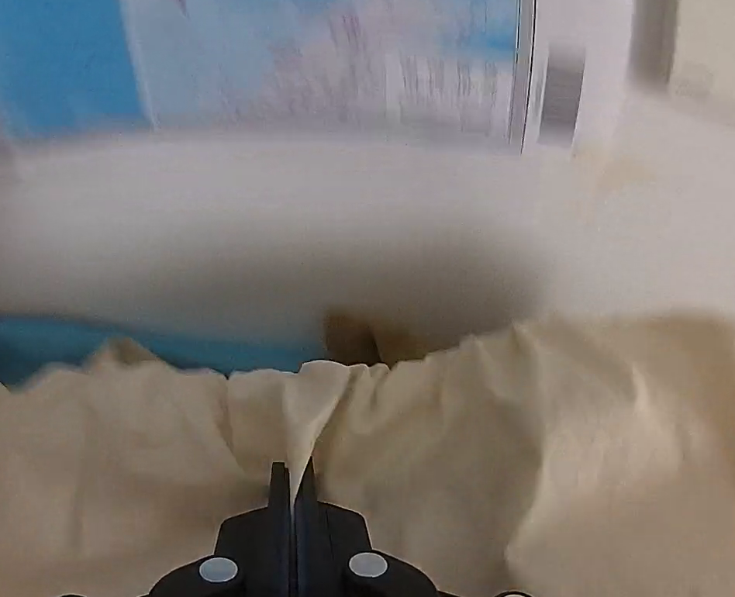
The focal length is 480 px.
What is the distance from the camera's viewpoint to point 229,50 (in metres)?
0.144

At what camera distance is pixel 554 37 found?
125 mm

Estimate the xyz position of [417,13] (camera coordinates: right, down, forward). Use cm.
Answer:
(1.9, -8.9, 13.0)

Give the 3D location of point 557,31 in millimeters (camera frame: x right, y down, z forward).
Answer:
(62, -84, 124)

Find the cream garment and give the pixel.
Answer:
(100,474)

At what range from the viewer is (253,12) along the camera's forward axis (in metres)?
0.134

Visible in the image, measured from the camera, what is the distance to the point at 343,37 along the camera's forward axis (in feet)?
0.453

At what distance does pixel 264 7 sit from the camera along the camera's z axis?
0.436 ft

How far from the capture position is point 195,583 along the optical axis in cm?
6.4

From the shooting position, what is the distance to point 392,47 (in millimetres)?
138

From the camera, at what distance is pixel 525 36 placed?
127 millimetres
